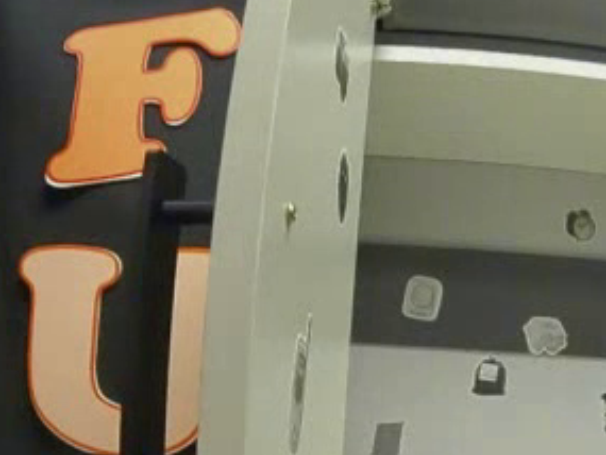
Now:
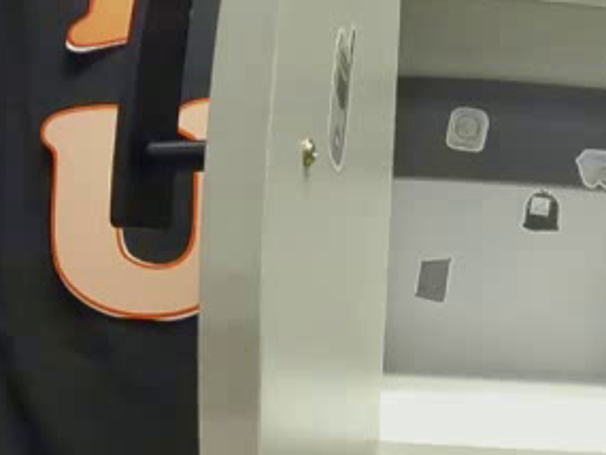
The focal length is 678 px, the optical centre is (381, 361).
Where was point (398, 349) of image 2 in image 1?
out of view
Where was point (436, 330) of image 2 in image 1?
out of view
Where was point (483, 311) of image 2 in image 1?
out of view
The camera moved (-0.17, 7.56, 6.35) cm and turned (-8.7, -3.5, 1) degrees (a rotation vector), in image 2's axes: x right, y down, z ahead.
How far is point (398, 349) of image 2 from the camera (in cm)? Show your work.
Match in image 1: out of view, so can't triangulate
Estimated depth ~ 71.0 cm
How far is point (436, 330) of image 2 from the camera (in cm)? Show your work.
Match in image 1: out of view, so can't triangulate
Estimated depth ~ 70.4 cm
